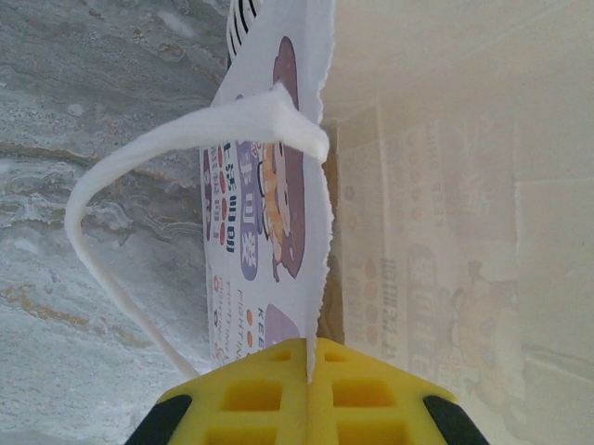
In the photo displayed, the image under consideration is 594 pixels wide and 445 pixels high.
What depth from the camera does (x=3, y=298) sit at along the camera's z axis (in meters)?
0.278

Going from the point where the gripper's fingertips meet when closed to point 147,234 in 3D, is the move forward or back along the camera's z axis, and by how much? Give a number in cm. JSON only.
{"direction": "forward", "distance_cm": 21.9}

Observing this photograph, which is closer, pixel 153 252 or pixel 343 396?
pixel 343 396

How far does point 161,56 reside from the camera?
31.7 cm

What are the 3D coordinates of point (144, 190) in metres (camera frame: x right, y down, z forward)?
(-0.135, -0.028, 0.312)

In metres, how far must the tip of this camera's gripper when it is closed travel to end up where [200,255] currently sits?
0.250

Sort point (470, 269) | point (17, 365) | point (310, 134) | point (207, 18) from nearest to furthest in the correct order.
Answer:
point (310, 134) < point (470, 269) < point (17, 365) < point (207, 18)

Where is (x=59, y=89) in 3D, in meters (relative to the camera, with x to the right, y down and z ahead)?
(-0.196, -0.108, 0.292)

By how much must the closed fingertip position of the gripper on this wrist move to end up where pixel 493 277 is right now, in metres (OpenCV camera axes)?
(0.092, -0.008, 0.083)

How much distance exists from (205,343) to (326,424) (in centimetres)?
29.6

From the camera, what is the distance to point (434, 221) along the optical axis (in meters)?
0.201

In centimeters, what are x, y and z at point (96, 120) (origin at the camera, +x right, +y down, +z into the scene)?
(-17.0, -8.6, 30.0)

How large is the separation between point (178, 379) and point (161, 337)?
4.2 centimetres

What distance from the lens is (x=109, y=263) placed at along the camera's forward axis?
0.302 m

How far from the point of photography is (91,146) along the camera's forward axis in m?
0.299

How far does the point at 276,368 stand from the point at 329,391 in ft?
0.042

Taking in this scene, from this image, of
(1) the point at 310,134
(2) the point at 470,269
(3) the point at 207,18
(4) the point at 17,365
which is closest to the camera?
(1) the point at 310,134

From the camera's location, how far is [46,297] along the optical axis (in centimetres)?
28.7

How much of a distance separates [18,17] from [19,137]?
0.310 feet

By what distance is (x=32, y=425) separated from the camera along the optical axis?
283 mm

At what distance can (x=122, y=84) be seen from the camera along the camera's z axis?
30.7cm

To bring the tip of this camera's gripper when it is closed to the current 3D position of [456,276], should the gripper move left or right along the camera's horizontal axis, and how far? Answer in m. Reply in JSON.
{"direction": "right", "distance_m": 0.081}

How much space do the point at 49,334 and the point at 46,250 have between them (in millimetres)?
67

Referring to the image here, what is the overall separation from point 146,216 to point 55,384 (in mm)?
151

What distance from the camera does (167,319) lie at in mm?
316

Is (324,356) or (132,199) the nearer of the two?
(324,356)

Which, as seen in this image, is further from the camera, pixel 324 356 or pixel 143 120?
pixel 143 120
